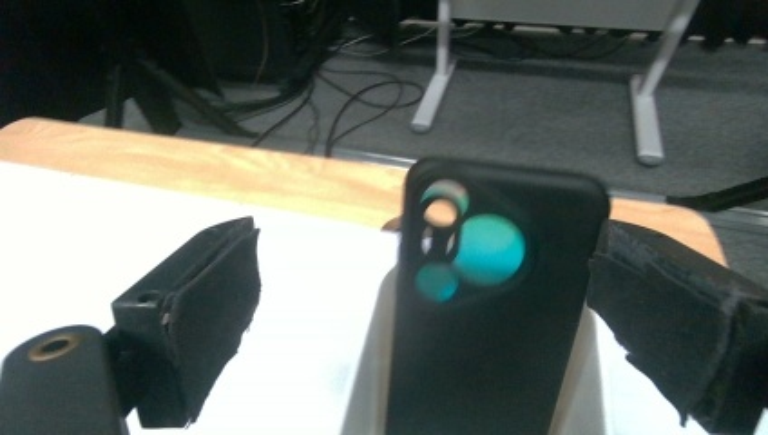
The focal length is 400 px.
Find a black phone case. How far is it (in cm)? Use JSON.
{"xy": [495, 272], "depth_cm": 15.6}
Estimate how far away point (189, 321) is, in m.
0.07
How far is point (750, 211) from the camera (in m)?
1.14
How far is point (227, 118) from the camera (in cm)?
146.6
